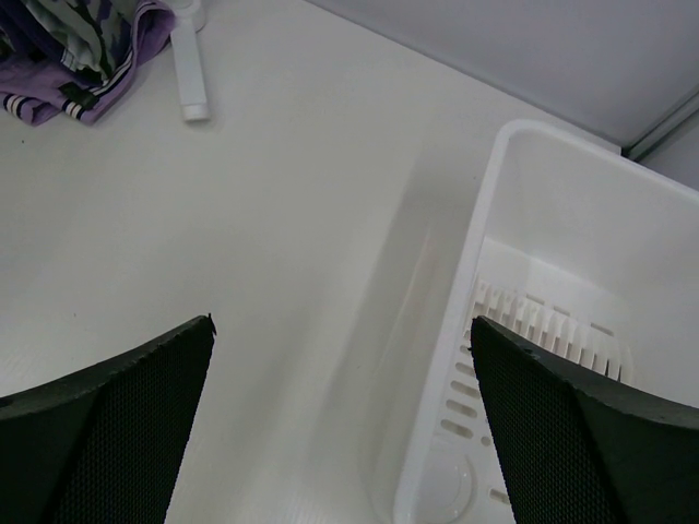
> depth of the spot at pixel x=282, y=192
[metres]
0.471 metres
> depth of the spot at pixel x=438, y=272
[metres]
0.469 metres
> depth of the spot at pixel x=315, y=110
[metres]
0.531 metres
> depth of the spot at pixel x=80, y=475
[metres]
0.076 metres
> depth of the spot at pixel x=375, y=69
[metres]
0.585 metres
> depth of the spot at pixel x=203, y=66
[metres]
0.526 metres
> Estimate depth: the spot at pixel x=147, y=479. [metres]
0.102 metres
